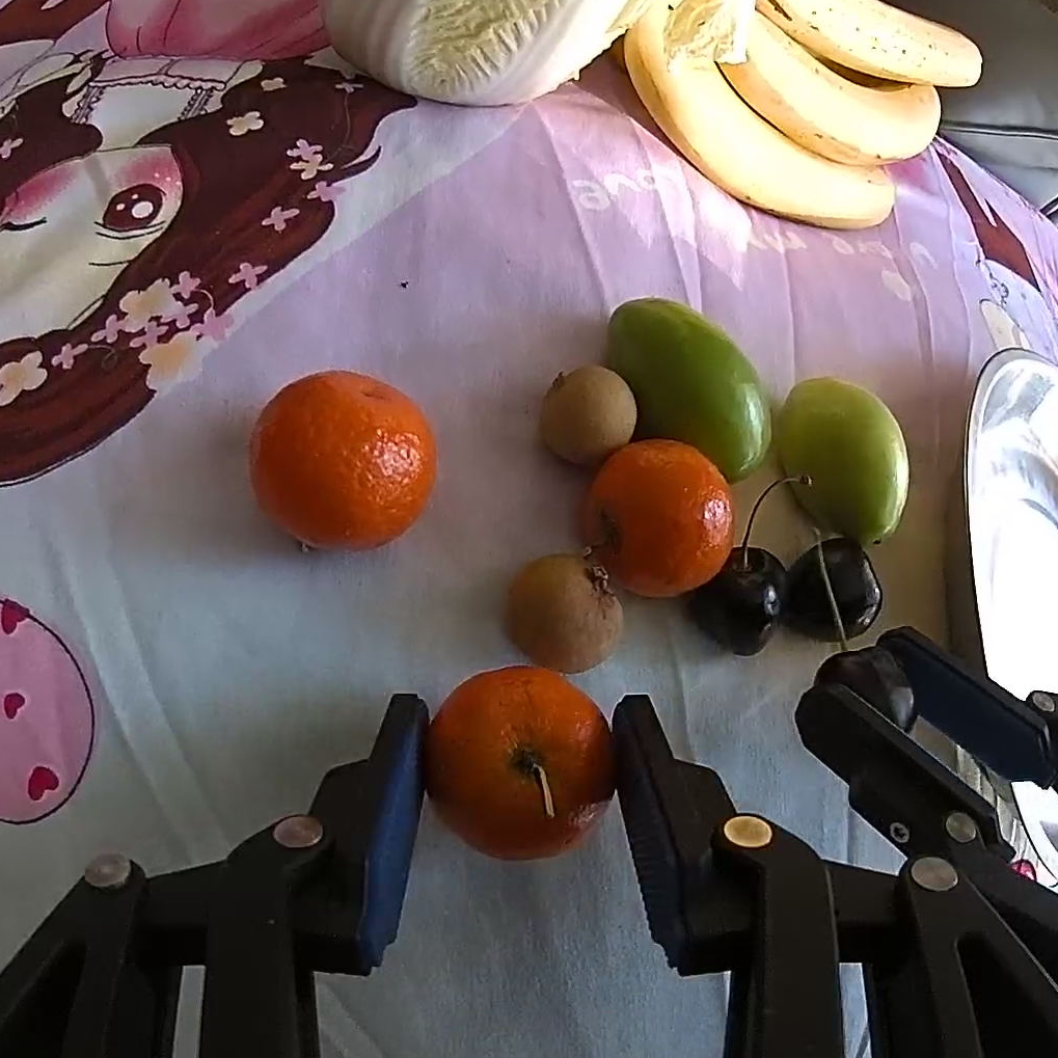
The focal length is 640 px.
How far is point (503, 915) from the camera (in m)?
0.13
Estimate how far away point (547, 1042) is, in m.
0.12
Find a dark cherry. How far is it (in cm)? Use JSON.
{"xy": [738, 607], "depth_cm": 14.9}
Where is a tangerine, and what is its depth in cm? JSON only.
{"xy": [341, 449], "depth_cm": 11.8}
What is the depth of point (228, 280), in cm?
15.1
